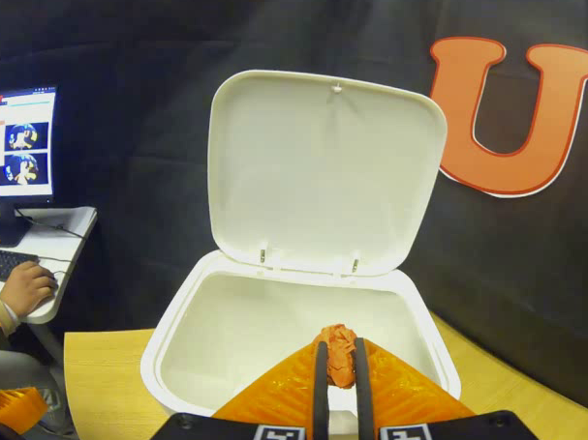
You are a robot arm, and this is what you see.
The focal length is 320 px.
> For this image, determine the depth of the open bin at (188, 350). I need it in millimetres. Answer in JSON.
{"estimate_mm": 221}
> How far is point (203, 326) from where the picture was taken, in millimetres? Answer in JSON.
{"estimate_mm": 259}
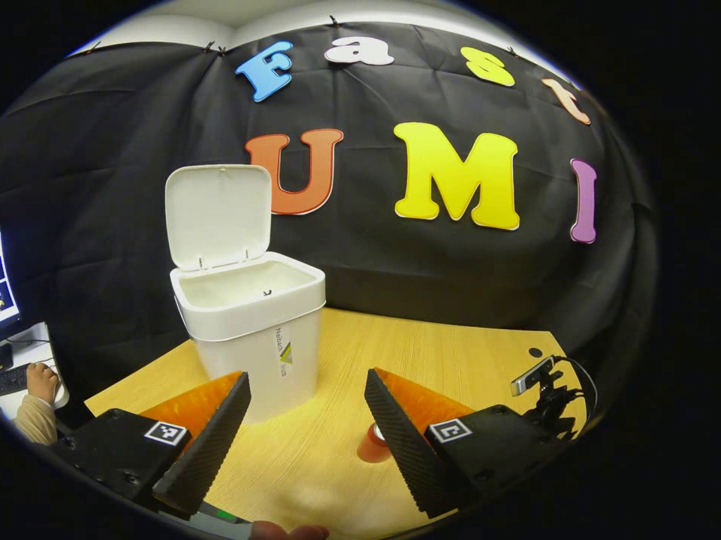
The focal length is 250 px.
> For this image, determine the depth of the garbage bin at (254, 330). I need it in millimetres. Answer in JSON.
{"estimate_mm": 246}
> How far is point (492, 192) from where the picture was taken, in millimetres? Answer in JSON.
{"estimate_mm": 528}
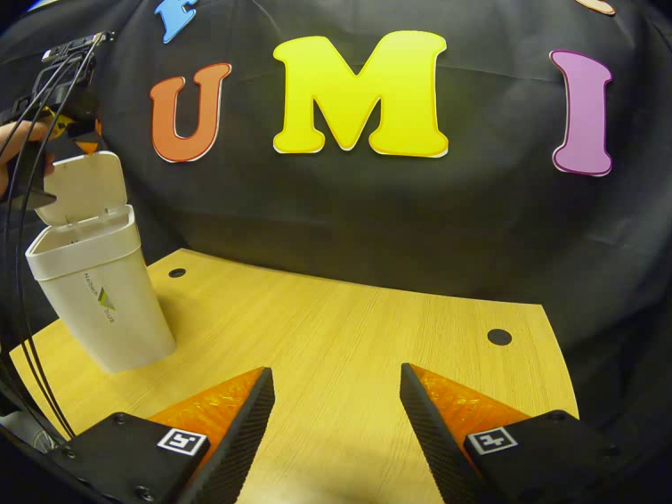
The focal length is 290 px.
> For this image, determine the depth of the white plastic desktop bin at (103, 294). I need it in millimetres. Answer in JSON.
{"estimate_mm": 307}
> How far is point (360, 41) from where the picture was taken, in millimetres? Answer in JSON.
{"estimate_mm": 381}
